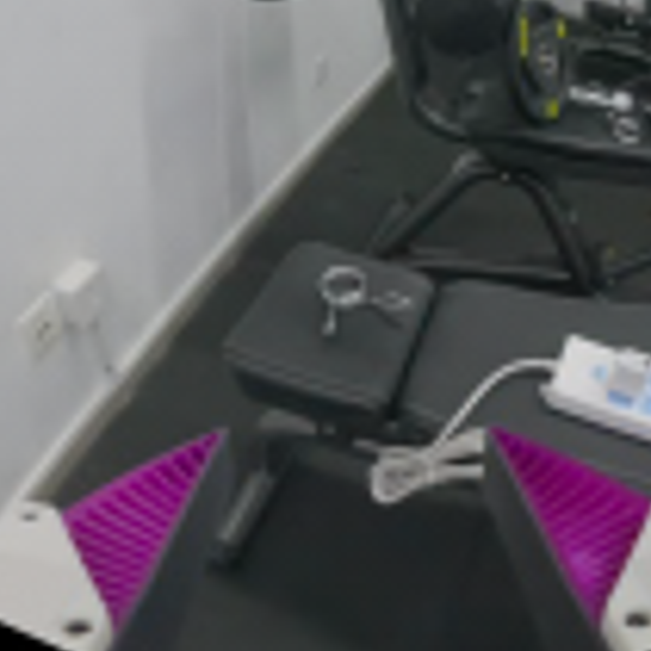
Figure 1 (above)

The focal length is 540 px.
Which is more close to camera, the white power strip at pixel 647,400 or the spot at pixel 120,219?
white power strip at pixel 647,400
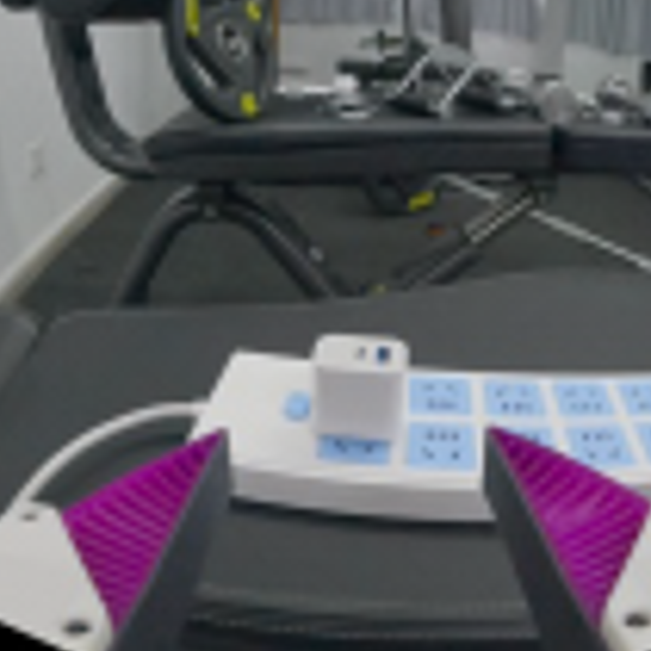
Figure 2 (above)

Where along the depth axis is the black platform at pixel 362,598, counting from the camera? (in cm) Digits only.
22.9
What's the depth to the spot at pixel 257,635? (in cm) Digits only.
22.7
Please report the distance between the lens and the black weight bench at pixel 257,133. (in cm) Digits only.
74.2
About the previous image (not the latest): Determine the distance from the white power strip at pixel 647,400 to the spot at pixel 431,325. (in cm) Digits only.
29.7
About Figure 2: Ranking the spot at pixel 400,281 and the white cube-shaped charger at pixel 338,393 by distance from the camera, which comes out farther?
spot at pixel 400,281
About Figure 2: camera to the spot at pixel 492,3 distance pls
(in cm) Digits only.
378.8
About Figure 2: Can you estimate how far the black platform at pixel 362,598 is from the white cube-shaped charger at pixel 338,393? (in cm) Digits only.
10.2
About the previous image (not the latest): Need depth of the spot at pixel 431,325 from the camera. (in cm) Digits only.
70.2
